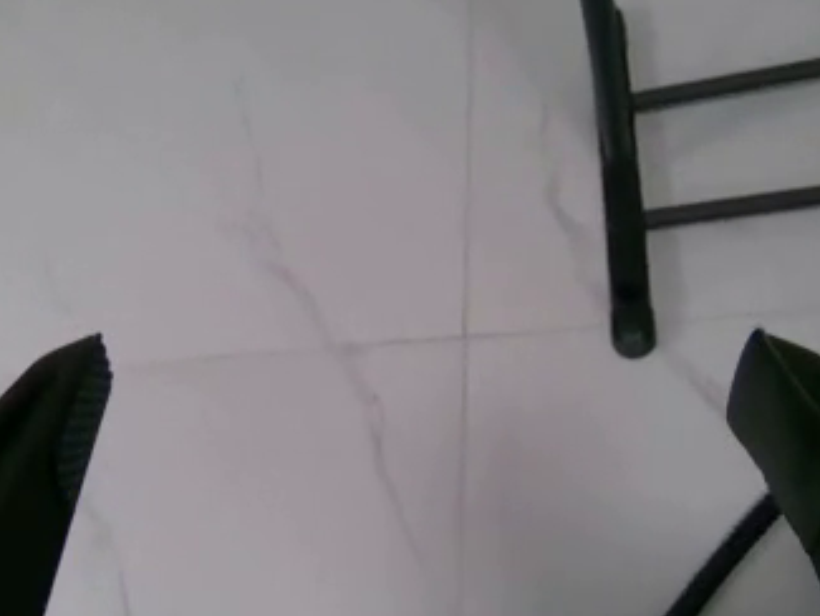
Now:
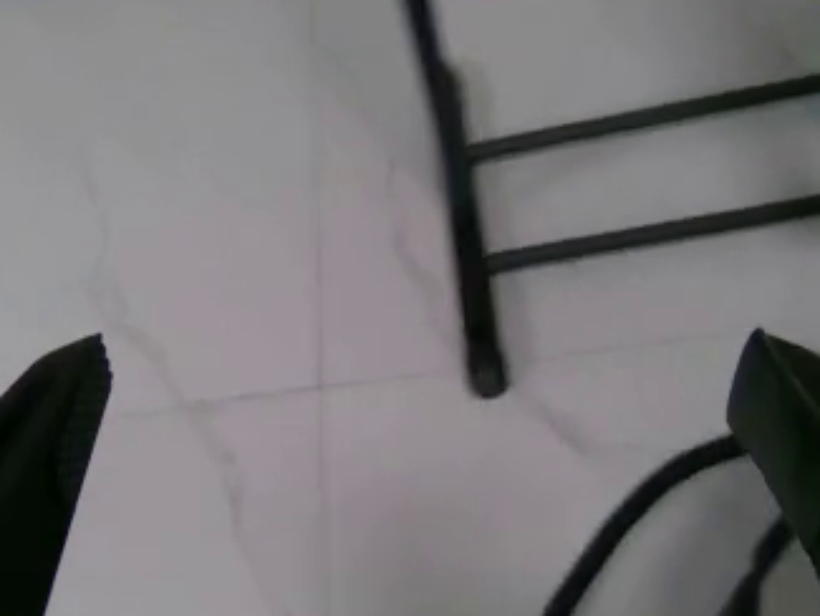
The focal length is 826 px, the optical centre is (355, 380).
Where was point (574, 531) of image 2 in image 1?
[715, 496]
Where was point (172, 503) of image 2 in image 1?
[319, 440]
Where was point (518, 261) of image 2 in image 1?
[677, 218]
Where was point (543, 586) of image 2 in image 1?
[679, 548]
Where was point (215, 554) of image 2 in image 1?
[358, 490]
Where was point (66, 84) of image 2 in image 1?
[226, 24]
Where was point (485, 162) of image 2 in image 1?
[645, 113]
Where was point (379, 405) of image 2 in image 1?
[523, 357]
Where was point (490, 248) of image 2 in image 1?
[648, 204]
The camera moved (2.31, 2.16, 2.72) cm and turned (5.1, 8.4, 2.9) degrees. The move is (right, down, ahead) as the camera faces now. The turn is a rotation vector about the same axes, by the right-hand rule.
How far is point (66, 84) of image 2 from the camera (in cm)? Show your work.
Match in image 1: (226, 24)
Lens distortion: small
Without the rotation = (226, 24) rotated by (-5.1, -8.4, -2.9) degrees = (88, 107)
Shift in y = 107 - 84 = 23 px
Pixels from centre = 107 - 380 = -273 px
Depth = (focal length · move down - pixels from centre · move ahead) / shift = (826 · 2.16 - (-273) · 2.72) / 23 = (1784.16 - (-742.56)) / 23 = 2526.72 / 23 = 109.9 cm
